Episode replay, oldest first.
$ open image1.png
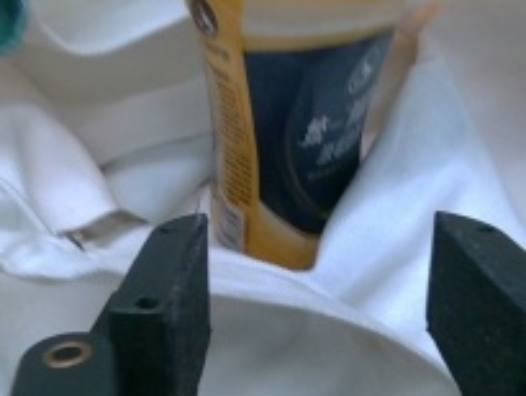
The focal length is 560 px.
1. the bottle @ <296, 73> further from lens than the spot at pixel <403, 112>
no
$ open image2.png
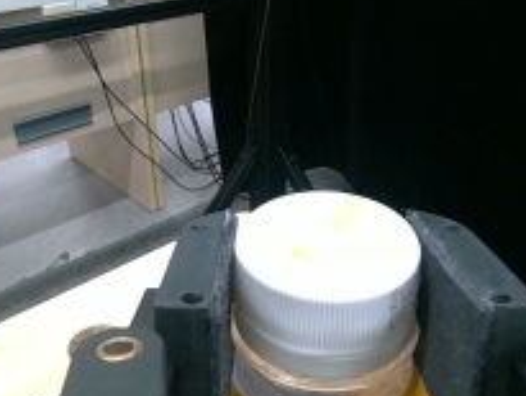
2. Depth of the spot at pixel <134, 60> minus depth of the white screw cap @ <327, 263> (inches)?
58.6in
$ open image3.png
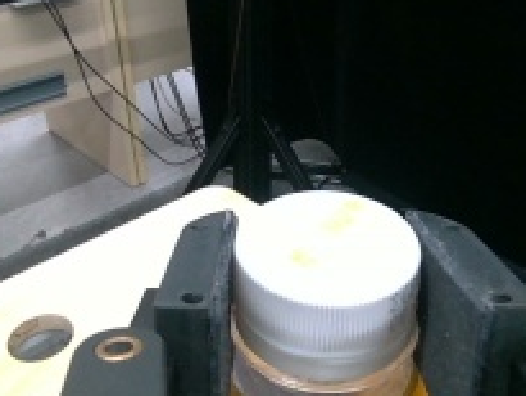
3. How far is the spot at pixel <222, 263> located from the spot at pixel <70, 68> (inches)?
59.4in
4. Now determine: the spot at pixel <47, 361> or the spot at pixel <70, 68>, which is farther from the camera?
the spot at pixel <70, 68>
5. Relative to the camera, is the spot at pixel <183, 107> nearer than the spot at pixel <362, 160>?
no
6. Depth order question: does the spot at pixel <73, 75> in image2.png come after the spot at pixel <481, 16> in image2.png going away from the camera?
yes
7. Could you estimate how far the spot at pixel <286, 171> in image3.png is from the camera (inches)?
59.9in
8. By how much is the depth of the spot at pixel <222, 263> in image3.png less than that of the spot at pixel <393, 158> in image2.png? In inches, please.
57.0in
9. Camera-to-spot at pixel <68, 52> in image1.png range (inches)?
8.2in
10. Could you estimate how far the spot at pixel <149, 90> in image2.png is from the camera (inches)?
65.0in
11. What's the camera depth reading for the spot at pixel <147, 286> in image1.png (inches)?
3.0in
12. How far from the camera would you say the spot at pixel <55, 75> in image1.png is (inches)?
8.3in
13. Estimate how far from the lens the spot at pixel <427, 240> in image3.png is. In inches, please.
3.7in
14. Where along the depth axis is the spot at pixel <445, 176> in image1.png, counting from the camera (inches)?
7.1in
